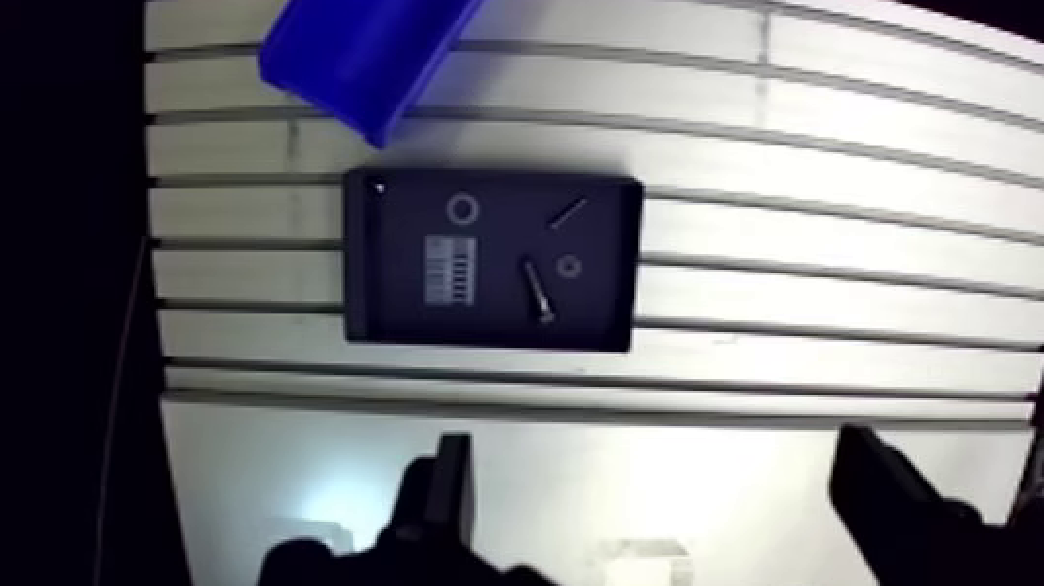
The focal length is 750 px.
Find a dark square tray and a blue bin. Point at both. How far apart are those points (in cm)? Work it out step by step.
Dark square tray: at (389, 315), depth ≈ 55.8 cm
Blue bin: at (369, 47), depth ≈ 49.7 cm
Gap in the image plane ≈ 19.1 cm
Depth gap = 55.8 − 49.7 = 6.1 cm
Straight-line distance = √(gap in the image plane² + depth gap²) = √(19.1² + 6.1²) = 20.1 cm
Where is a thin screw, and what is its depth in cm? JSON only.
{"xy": [570, 213], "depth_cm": 53.3}
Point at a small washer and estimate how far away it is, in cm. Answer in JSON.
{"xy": [570, 262], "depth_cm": 54.7}
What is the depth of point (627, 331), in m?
0.54
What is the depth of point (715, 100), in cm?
51.2
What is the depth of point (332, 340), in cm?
57.2
